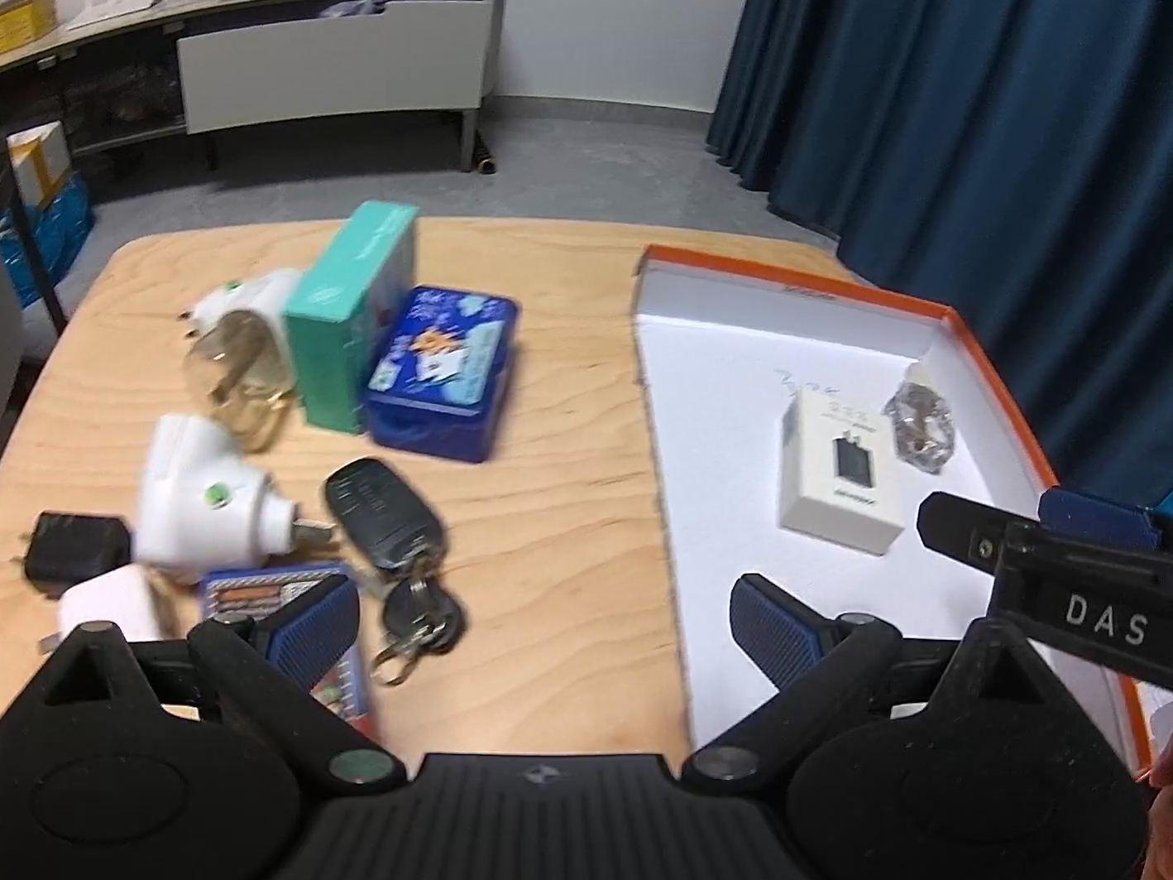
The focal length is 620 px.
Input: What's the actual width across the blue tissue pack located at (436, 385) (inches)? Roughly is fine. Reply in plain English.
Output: The blue tissue pack located at (436, 385) measures 2 in across.
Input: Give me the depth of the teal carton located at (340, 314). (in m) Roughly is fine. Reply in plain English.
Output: Relative to the camera, the teal carton located at (340, 314) sits at a depth of 0.23 m.
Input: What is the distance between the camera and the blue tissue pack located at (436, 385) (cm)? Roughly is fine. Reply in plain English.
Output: From the viewpoint of this photo, the blue tissue pack located at (436, 385) is 26 cm away.
